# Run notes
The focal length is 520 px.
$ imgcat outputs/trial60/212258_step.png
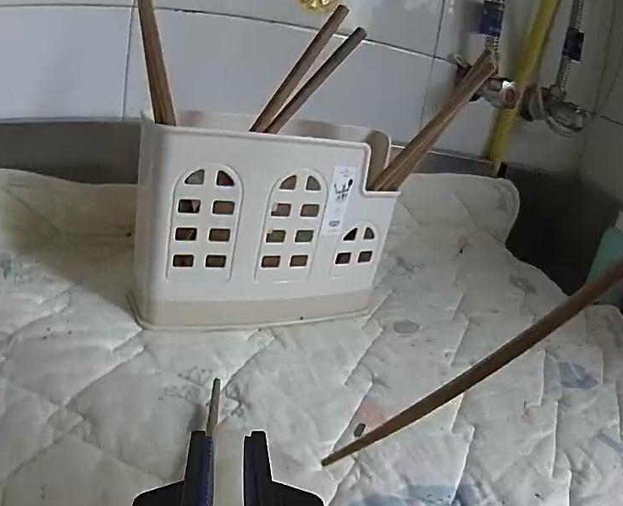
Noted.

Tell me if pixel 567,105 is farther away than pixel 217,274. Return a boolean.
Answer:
True
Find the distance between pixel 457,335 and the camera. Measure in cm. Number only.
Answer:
43
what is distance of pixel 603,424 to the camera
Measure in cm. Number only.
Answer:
35
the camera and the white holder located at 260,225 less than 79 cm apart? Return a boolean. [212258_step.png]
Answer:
True
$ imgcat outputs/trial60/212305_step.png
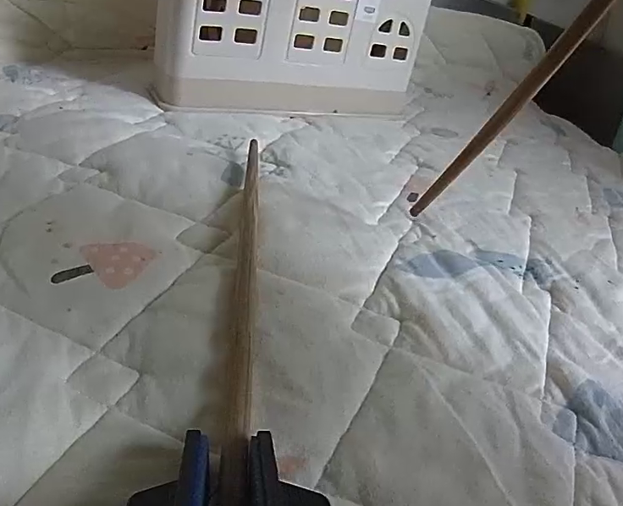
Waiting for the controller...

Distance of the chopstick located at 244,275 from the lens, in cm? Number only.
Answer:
18
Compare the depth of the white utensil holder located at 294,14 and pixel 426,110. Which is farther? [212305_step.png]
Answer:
pixel 426,110
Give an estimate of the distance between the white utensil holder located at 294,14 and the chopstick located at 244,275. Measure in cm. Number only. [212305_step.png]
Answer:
21
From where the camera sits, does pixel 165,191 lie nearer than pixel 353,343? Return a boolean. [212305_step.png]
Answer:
False
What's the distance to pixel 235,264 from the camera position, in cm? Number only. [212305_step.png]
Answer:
19
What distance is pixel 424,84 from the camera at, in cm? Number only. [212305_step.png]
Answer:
53
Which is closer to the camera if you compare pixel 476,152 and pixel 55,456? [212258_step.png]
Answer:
pixel 55,456
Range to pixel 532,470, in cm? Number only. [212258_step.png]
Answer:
29
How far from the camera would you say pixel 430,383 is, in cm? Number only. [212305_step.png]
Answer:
16
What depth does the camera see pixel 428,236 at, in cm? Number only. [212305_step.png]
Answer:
24
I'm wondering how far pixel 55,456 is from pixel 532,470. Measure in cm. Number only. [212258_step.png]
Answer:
28
